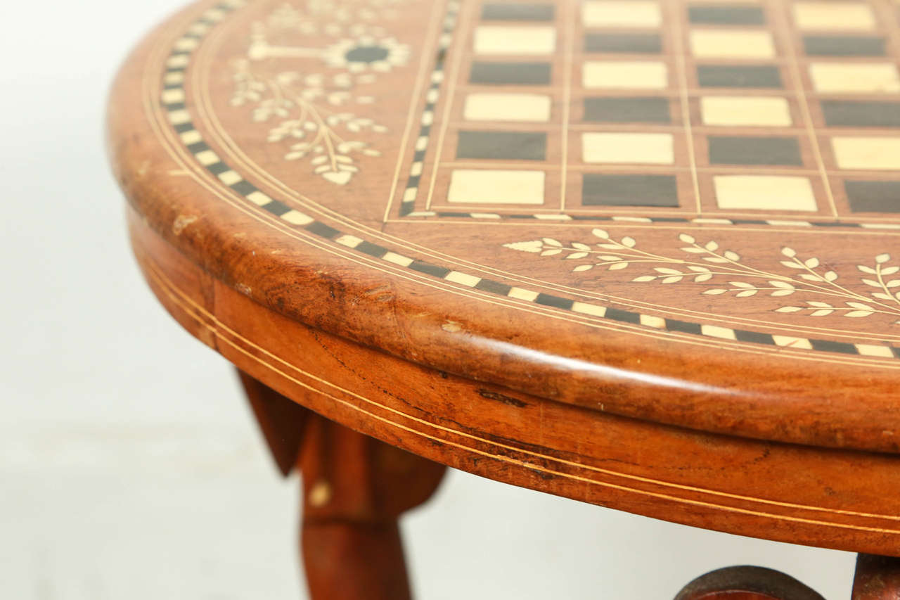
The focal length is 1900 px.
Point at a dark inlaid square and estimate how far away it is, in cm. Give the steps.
Pixel: (629, 190)
Endpoints: (581, 189), (677, 191)
Apparent span = sqrt((677 - 581)**2 + (191 - 189)**2) = 96 px
Physical span ~ 2.4 cm
Distance from the camera = focal length * physical span / apparent span = 1900 * 2.4 / 96 = 47.5 cm
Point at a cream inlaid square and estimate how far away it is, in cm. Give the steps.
Pixel: (764, 193)
Endpoints: (716, 190), (815, 195)
Apparent span = sqrt((815 - 716)**2 + (195 - 190)**2) = 99 px
Physical span ~ 2.4 cm
Distance from the camera = focal length * physical span / apparent span = 1900 * 2.4 / 99 = 46.1 cm
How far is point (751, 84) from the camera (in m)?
0.528
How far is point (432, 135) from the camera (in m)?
0.496
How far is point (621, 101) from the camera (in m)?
0.515
